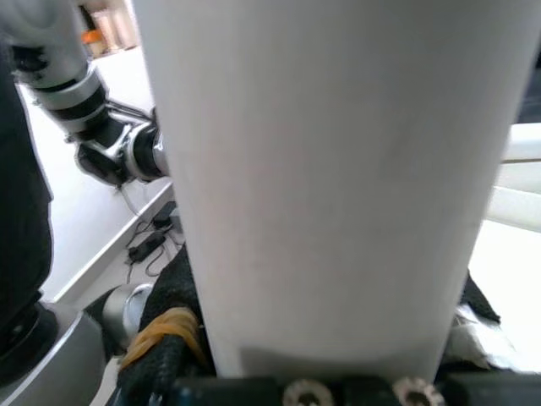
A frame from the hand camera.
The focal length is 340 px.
whether the leg near (338, 178) is farther from the viewer than point (158, 358)
Reply YES or NO.

NO.

Need depth of point (121, 145) from the camera. Answer in millimetres. Digits only.

347

Distance to point (254, 351) exceeds distance to point (292, 22) by how much, in millimetres? Digits only.

26

How far from point (291, 257) is the leg near (338, 178), in millimetres? Digits only.

15

Where along the depth axis is point (291, 257), counting from the camera, in millimetres? Digits only.

53

How far does the camera sit from point (501, 271), in millimetres? Digits only.

265

What's the spatial distance between point (254, 351) and point (292, 22), in millimetres? Digits only.

57

